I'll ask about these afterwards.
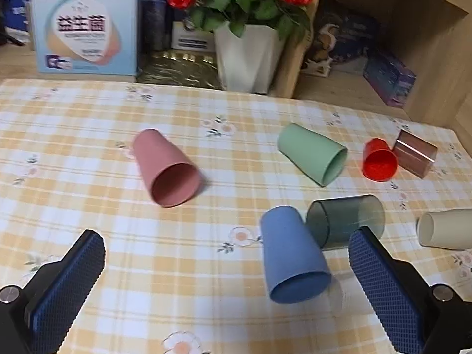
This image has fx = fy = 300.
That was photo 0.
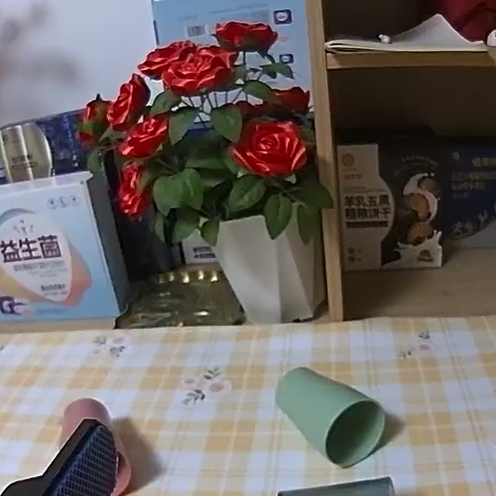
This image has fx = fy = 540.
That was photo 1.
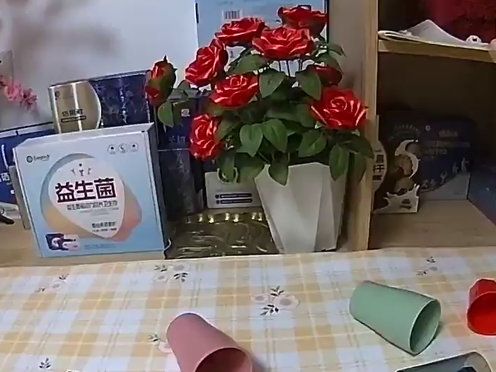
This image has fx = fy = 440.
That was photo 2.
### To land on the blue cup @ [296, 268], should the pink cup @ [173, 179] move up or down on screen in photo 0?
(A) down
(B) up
(A) down

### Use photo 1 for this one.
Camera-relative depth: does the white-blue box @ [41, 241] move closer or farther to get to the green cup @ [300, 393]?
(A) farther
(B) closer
(B) closer

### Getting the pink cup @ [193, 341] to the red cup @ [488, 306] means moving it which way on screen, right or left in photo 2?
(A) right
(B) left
(A) right

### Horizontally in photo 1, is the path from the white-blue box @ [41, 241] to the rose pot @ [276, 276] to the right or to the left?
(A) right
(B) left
(A) right

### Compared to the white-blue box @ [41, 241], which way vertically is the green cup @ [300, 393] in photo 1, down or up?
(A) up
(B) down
(B) down

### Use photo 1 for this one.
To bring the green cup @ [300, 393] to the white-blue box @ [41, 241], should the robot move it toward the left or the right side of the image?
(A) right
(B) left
(B) left

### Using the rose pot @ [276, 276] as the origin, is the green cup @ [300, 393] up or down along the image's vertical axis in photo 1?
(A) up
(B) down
(B) down

